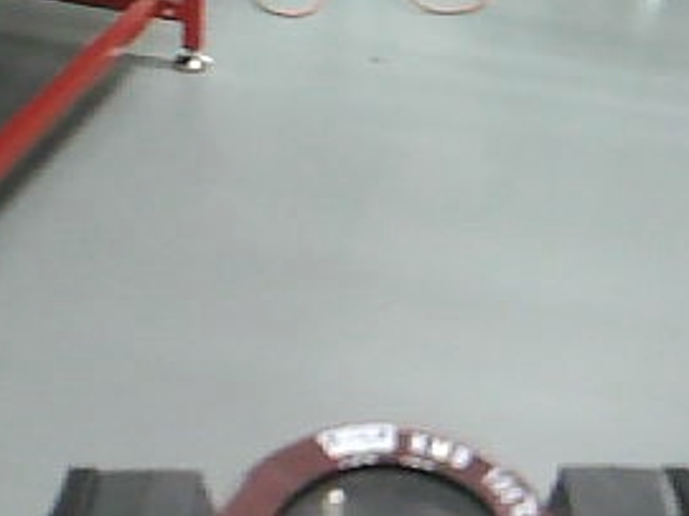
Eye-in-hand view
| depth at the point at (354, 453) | 0.1 m |
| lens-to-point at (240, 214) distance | 2.2 m |
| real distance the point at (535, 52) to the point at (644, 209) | 0.7 m |
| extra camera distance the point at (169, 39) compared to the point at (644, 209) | 0.5 m |
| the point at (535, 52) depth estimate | 2.9 m |
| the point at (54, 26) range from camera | 2.8 m |
